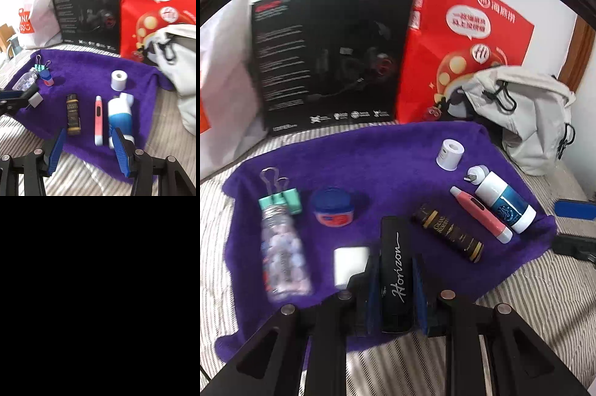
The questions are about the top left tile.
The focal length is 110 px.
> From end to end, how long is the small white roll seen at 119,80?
~42 mm
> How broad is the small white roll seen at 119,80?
~29 mm
